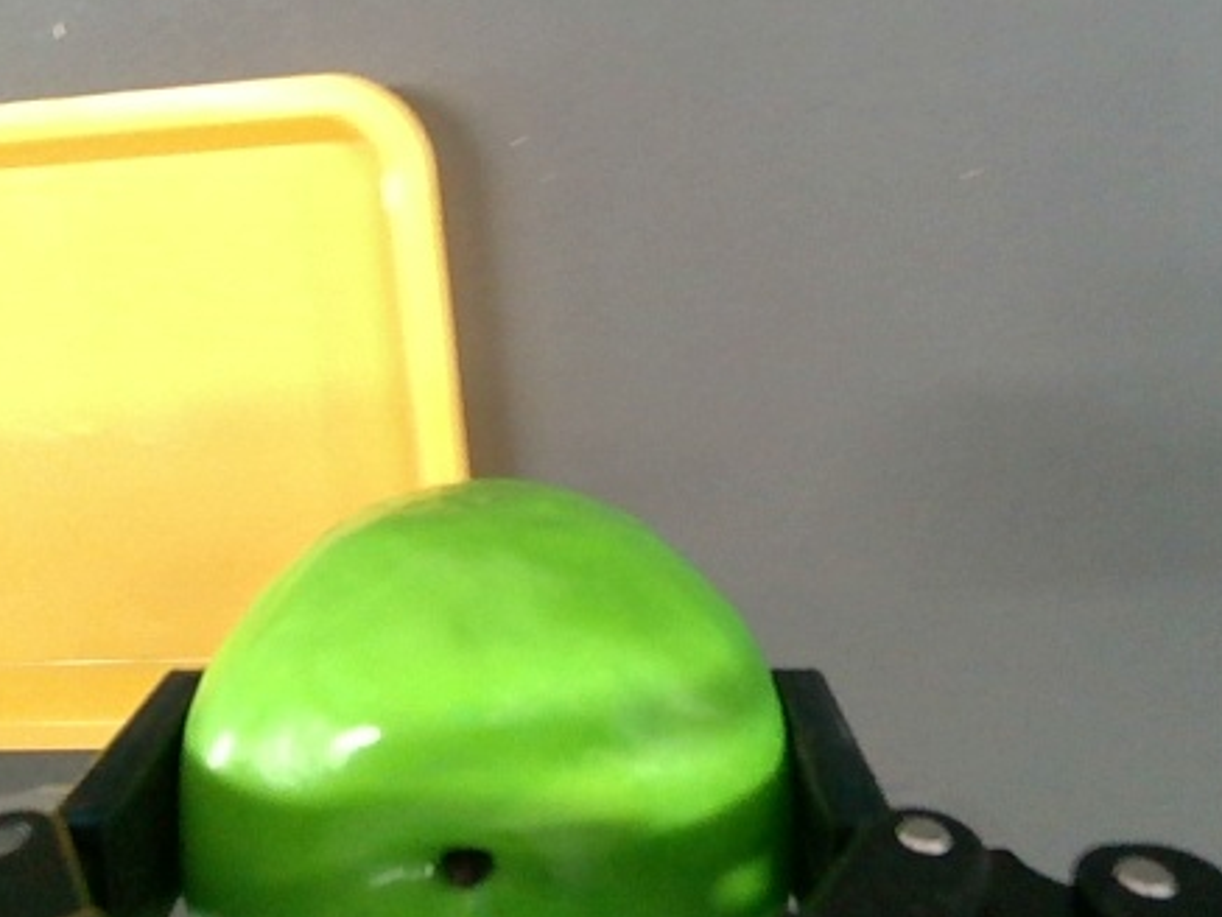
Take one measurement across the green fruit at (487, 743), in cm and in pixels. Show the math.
Real size ≈ 7.5 cm
Edges: (185, 743), (798, 743)
Size in the image = 798 - 185 = 613 px
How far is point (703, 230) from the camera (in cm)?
40.9
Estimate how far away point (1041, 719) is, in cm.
44.3
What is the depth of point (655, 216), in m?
0.41
